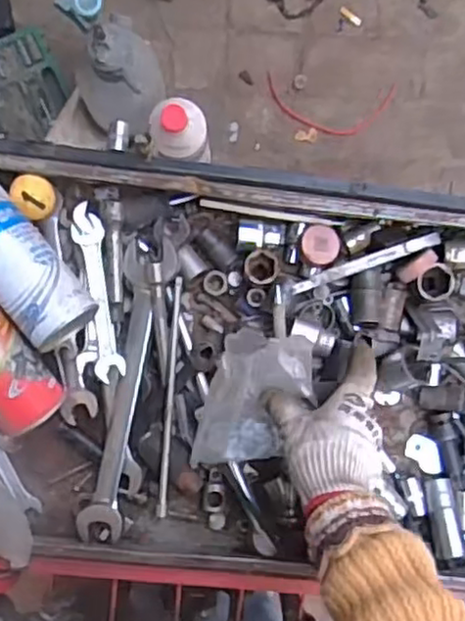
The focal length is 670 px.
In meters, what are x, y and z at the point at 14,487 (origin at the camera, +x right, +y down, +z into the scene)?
(-0.210, 0.170, 0.637)

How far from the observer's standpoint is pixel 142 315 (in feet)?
2.066

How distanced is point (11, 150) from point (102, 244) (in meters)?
0.108

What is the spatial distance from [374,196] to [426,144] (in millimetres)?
764

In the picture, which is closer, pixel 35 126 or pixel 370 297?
pixel 370 297

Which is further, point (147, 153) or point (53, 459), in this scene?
point (53, 459)

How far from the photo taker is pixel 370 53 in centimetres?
133.5

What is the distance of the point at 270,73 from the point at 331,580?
1088mm

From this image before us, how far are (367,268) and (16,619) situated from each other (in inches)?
18.60

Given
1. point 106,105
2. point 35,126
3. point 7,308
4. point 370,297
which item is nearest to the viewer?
point 7,308

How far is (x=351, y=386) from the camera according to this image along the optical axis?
544 millimetres

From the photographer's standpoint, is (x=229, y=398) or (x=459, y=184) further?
(x=459, y=184)

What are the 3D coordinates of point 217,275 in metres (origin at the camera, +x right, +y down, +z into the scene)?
(-0.014, -0.032, 0.660)

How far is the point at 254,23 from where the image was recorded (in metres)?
1.342

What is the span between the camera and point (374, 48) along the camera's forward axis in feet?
4.378

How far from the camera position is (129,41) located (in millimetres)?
1136

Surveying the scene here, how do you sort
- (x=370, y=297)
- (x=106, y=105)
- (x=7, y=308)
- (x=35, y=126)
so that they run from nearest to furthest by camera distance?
(x=7, y=308), (x=370, y=297), (x=106, y=105), (x=35, y=126)

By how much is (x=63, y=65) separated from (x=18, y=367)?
0.921 meters

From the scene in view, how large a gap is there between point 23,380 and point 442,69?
1054 millimetres

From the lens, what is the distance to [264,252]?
2.074 ft

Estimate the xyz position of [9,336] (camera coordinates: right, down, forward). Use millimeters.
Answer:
(-189, 23, 580)

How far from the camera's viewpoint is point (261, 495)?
619 millimetres

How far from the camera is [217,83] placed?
4.396 feet
